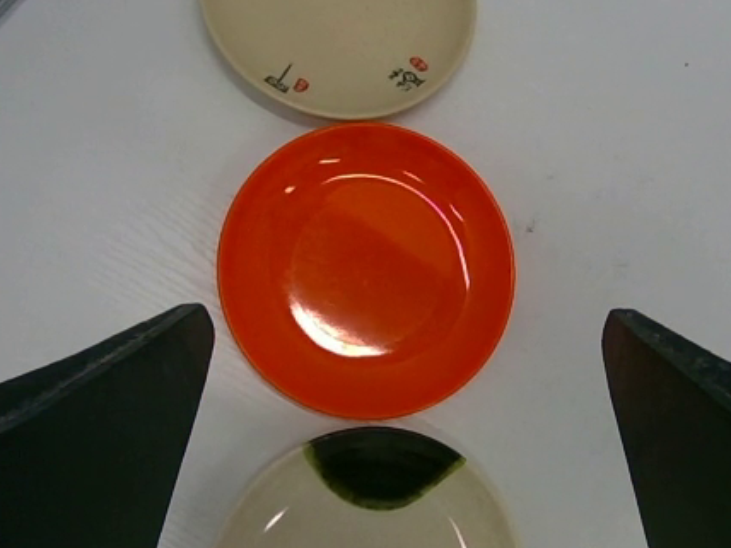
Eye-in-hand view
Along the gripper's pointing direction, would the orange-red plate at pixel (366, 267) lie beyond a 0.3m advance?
nope
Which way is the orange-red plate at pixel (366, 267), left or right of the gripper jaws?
left
